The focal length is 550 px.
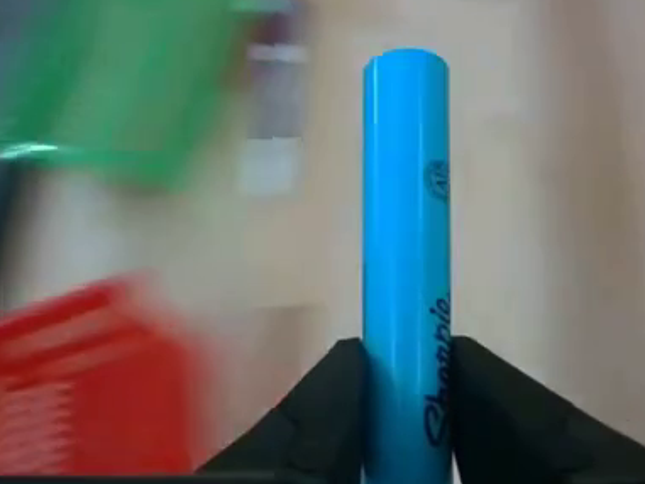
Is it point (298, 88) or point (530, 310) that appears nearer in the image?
point (530, 310)

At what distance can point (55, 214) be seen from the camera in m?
0.35

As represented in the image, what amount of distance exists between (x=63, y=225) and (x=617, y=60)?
313mm

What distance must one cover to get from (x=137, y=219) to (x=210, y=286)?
0.07 meters

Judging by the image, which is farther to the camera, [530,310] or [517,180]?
[517,180]

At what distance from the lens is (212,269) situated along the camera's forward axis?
0.28 metres

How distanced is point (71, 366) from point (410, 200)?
0.727 ft

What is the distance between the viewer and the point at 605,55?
8.74 inches

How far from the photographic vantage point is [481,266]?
0.692 feet

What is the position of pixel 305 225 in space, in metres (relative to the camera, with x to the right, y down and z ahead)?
(-0.007, -0.007, 0.260)

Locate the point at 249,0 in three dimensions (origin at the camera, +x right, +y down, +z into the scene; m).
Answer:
(-0.041, -0.139, 0.327)

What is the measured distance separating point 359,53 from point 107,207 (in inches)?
6.76

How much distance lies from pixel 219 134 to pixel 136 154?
0.176 ft

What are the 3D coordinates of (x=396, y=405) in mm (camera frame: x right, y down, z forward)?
(12, 27, 89)

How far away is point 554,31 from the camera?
0.24 m

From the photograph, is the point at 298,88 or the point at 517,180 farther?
the point at 298,88

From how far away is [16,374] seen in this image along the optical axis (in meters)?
0.27

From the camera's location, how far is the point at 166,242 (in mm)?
299

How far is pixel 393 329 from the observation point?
0.302 feet

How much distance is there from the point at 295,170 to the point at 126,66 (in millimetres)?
169

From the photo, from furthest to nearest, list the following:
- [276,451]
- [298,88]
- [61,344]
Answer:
[298,88] > [61,344] > [276,451]

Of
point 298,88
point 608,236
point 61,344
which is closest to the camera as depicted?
point 608,236

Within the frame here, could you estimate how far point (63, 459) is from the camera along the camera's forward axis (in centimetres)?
26.5
